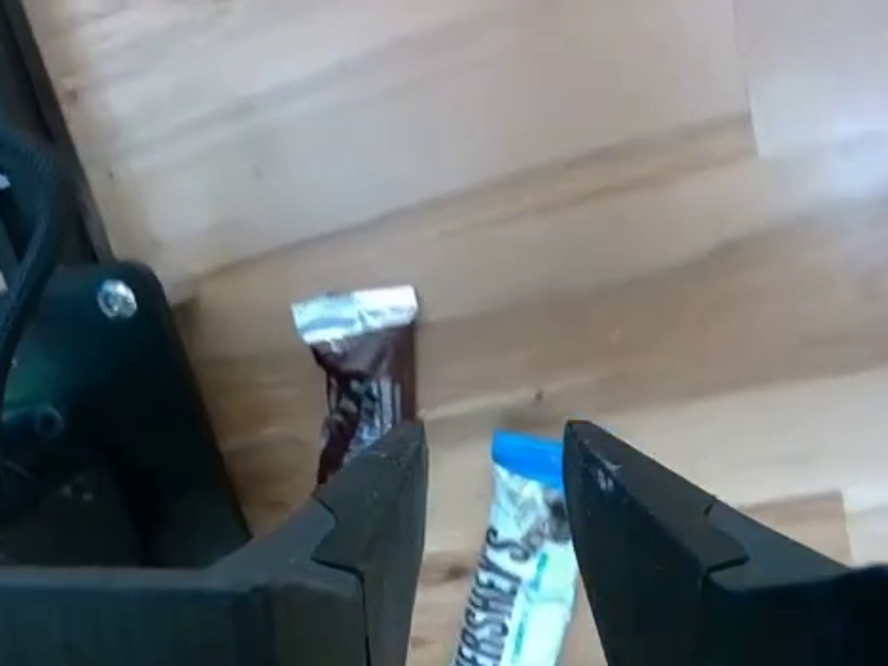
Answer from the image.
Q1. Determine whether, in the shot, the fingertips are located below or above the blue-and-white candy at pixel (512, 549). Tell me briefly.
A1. The fingertips appear above the blue-and-white candy at pixel (512, 549) in the shot.

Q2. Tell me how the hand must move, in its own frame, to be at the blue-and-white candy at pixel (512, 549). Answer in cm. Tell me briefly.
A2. Move 0.8cm to the right, 5.2cm down and 3.9cm forward.

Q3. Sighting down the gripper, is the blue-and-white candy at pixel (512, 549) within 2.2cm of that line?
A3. No.

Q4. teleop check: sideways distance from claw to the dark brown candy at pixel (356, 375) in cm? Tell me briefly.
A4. Should be 3.3cm to the left.

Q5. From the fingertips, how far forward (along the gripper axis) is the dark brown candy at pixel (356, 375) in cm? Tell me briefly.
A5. About 5.2cm.

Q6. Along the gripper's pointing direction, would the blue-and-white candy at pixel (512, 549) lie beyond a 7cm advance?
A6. No.

